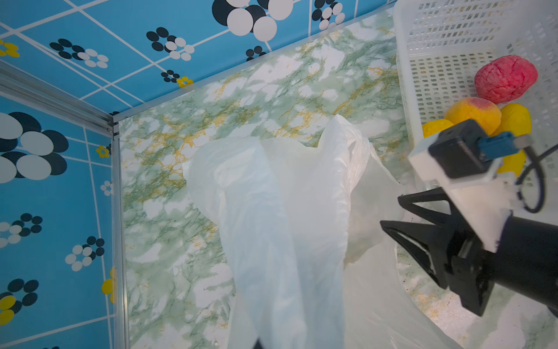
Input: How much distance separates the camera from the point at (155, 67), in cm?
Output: 44.3
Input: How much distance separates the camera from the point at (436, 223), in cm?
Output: 23.4
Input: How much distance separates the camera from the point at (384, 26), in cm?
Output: 44.2
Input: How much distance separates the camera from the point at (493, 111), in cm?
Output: 30.3
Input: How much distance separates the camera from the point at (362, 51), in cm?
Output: 43.5
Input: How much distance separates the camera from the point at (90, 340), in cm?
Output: 37.1
